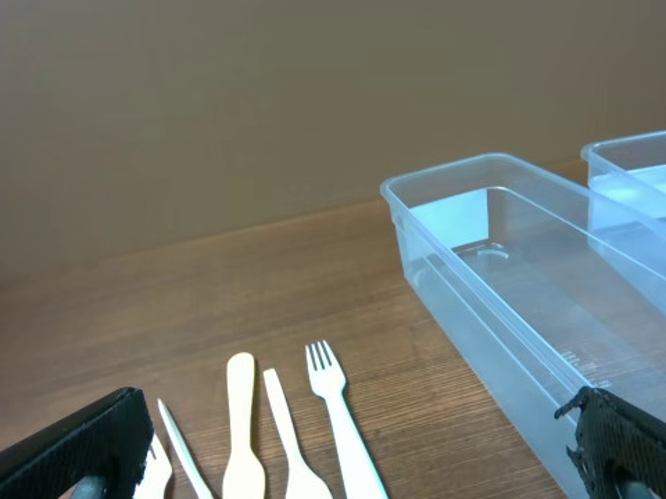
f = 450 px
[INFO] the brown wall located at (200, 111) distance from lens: 21.7 in
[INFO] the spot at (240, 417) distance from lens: 13.2 in
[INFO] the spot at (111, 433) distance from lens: 3.4 in
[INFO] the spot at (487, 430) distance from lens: 11.1 in
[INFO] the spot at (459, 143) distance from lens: 23.9 in
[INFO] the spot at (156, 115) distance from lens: 21.6 in
